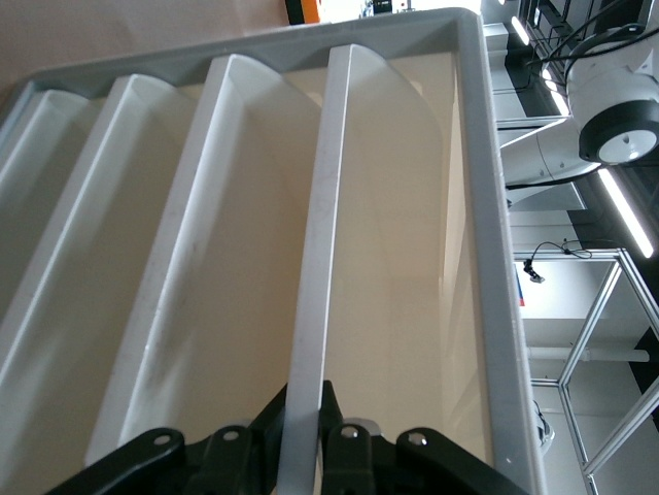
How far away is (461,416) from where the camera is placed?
15.0 cm

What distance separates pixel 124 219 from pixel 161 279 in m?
0.080

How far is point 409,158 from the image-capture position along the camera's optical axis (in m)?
0.254

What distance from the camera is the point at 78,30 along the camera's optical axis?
11.88 inches

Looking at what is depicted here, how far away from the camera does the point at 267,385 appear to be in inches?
8.08

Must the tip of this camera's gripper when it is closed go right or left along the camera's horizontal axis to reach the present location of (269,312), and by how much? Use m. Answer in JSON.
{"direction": "left", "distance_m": 0.024}

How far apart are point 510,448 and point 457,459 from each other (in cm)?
2.1

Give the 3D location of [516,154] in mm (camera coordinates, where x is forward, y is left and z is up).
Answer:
(587, -271, 144)

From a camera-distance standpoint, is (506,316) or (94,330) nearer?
(506,316)

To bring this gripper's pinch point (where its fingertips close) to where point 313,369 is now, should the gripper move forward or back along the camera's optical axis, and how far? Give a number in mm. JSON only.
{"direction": "back", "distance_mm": 26}

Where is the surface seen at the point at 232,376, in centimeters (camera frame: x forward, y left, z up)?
(18.8, 4.7, -5.9)

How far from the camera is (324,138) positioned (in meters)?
0.185

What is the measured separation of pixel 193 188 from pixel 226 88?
6.7cm

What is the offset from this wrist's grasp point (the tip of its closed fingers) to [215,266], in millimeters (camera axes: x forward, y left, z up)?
(28, 46, 55)

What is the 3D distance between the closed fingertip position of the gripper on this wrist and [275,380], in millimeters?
51

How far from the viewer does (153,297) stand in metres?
0.160

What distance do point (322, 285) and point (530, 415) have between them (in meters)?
0.080

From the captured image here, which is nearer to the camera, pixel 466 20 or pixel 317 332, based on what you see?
pixel 317 332

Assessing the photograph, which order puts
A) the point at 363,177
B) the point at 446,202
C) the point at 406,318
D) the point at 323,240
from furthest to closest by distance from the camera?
the point at 406,318 → the point at 446,202 → the point at 363,177 → the point at 323,240

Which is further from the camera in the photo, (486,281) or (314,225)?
(314,225)

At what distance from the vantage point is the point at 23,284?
0.181 m

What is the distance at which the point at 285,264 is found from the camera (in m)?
0.234

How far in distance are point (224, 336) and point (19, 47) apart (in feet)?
0.790

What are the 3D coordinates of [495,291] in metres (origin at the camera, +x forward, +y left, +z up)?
(0.134, -0.055, -0.013)

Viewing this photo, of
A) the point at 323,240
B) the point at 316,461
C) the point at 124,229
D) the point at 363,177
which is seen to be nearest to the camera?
the point at 316,461

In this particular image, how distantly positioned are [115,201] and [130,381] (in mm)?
116

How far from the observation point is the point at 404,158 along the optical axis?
25.4 cm
